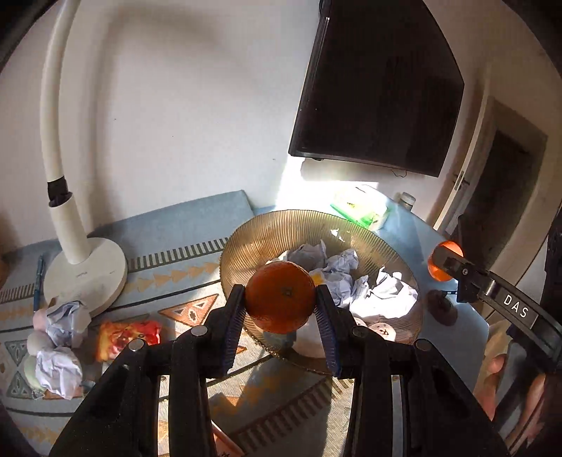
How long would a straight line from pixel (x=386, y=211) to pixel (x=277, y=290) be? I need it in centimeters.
50.5 cm
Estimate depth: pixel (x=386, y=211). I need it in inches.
20.2 in
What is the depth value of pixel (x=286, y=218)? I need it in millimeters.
350 mm
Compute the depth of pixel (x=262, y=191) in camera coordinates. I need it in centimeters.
46.6 cm
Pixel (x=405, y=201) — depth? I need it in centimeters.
81.3 cm
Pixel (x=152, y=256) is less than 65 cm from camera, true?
Yes
